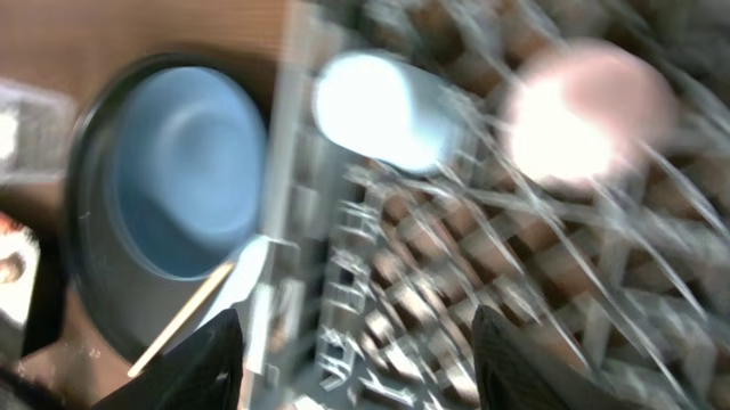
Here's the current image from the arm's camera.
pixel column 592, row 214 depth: 25 centimeters
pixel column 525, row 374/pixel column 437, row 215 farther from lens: pixel column 437, row 215
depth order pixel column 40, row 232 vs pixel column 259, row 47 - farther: pixel column 40, row 232
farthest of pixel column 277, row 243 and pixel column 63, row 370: pixel column 63, row 370
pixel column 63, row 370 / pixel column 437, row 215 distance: 58 centimeters
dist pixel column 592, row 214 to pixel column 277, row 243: 22 centimeters
